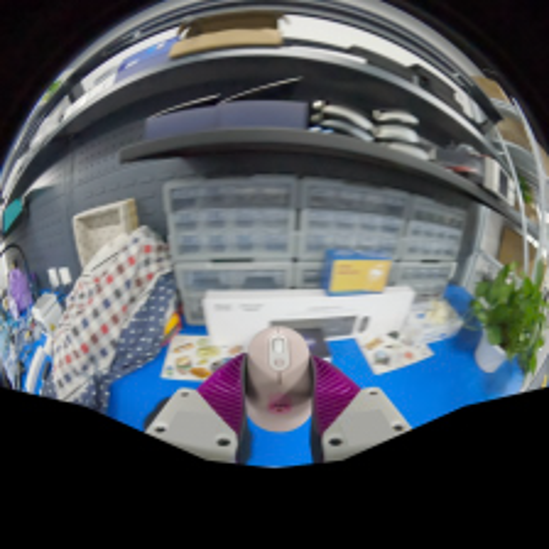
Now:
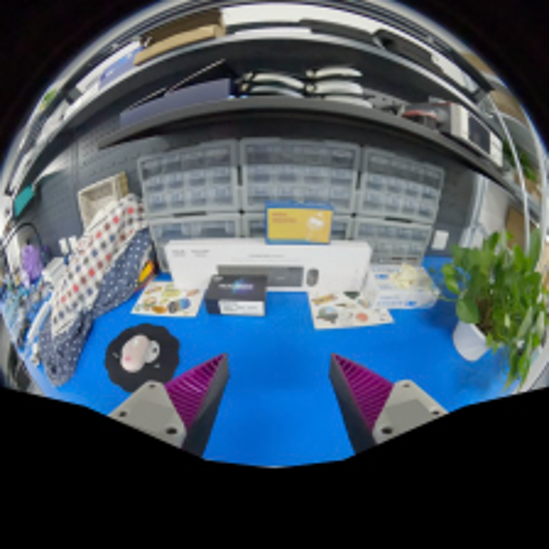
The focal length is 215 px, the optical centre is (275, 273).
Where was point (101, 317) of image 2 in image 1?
[121, 382]
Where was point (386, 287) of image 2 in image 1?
[426, 326]
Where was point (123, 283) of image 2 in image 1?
[147, 341]
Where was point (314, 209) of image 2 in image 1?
[376, 260]
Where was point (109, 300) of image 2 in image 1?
[129, 361]
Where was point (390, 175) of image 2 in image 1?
[428, 221]
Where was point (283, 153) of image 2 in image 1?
[345, 198]
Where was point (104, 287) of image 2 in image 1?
[122, 347]
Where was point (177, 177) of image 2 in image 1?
[220, 215]
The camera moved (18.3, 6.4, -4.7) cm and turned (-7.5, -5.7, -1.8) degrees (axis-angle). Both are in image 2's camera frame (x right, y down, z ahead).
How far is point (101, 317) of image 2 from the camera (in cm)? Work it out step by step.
In image 1: (121, 382)
Lens distortion: too large to triangulate
Depth ~ 47.2 cm
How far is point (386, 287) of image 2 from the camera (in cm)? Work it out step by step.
In image 1: (426, 326)
Lens distortion: too large to triangulate
Depth ~ 48.9 cm
